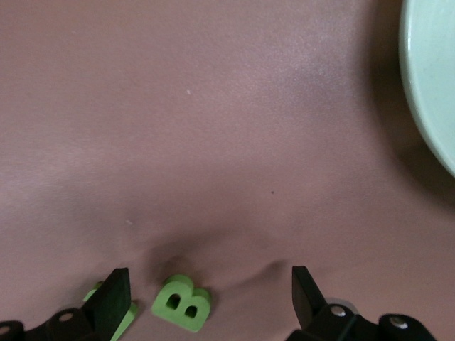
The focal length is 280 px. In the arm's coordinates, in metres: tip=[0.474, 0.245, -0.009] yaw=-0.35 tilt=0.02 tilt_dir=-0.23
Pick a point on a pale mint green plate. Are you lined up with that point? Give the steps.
Pale mint green plate: at (427, 30)
Spot straight below the gripper: (211, 271)
Error right in the picture ≈ 0.105 m
Error up in the picture ≈ 0.128 m
Picture right, in the arm's axes = (cos(yaw), sin(yaw)) = (cos(-0.35), sin(-0.35)) = (0.939, -0.343)
Picture up, in the arm's axes = (-sin(yaw), cos(yaw)) = (0.343, 0.939)
Move = error right × picture right + error up × picture up = 0.105 × (0.939, -0.343) + 0.128 × (0.343, 0.939) = (0.142, 0.084) m
New position = tip + move = (0.474, 0.245) + (0.142, 0.084) = (0.616, 0.329) m
Length of the move = √(0.142² + 0.084²) = 0.165 m
Lined up (within 0.02 m)? 0.165 ≥ 0.02, so no
